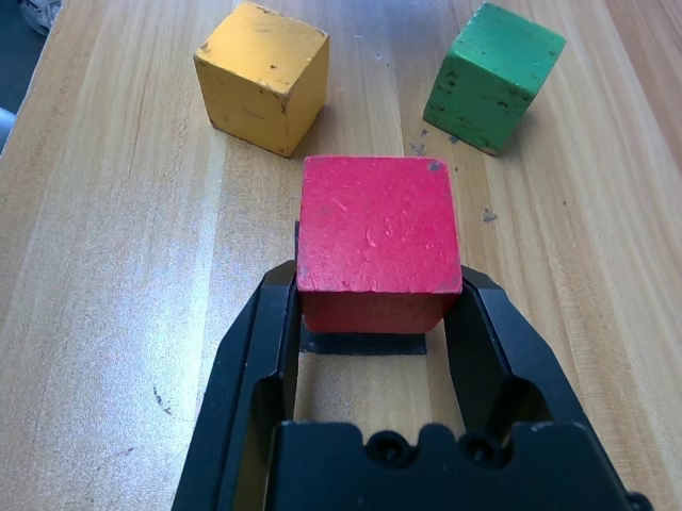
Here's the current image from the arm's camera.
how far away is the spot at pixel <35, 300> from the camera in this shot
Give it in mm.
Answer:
151 millimetres
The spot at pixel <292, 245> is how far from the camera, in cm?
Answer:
17.0 centimetres
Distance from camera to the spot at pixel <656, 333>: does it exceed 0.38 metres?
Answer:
No
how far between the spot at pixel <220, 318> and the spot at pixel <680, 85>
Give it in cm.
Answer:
27.2 centimetres
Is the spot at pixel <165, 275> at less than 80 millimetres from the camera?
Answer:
No
